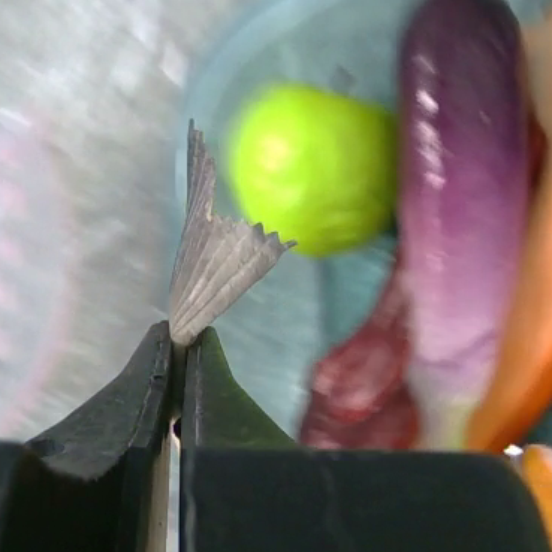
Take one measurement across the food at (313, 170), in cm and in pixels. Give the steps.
True size ≈ 6.9 cm
Opposite edges: (313, 87), (313, 255)
Size in pixels = 255 - 87 = 168 px
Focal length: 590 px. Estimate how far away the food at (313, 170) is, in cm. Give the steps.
Depth = focal length · true size / size in pixels = 590 · 6.9 / 168 = 24.2 cm
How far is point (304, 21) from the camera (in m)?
0.32
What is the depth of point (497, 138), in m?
0.19
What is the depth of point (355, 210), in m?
0.23
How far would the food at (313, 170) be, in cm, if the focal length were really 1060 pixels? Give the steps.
Depth = focal length · true size / size in pixels = 1060 · 6.9 / 168 = 43.5 cm
